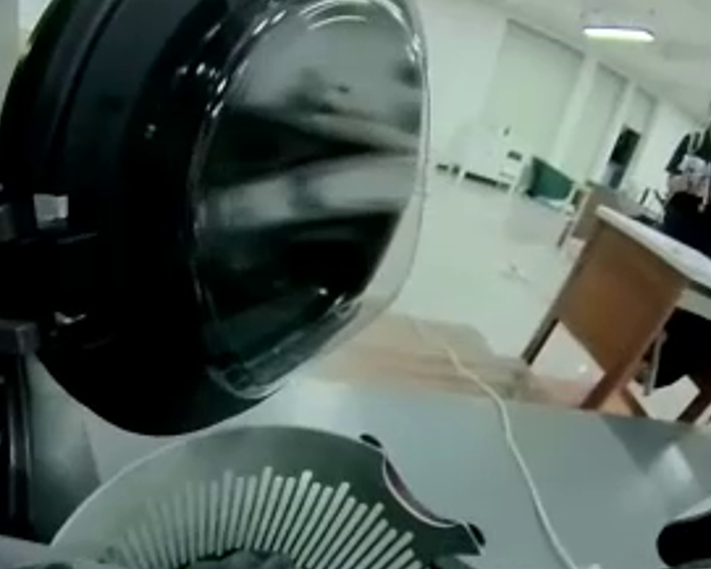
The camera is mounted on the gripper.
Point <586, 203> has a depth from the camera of 369.6 cm.
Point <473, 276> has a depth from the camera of 262.4 cm.
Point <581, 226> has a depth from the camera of 380.9 cm.
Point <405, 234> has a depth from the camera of 48.2 cm.
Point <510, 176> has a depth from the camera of 635.6 cm.
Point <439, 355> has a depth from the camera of 130.8 cm.
